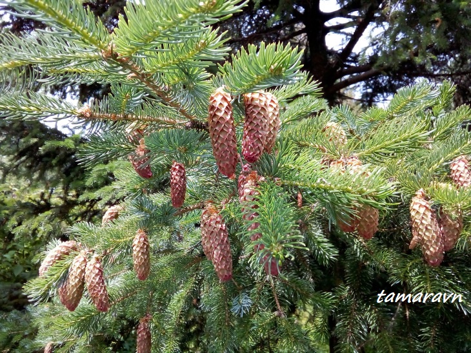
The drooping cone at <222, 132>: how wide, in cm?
About 2.2 centimeters.
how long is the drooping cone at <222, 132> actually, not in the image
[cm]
About 7.4 centimeters.
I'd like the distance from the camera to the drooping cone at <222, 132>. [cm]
About 34.9 centimeters.
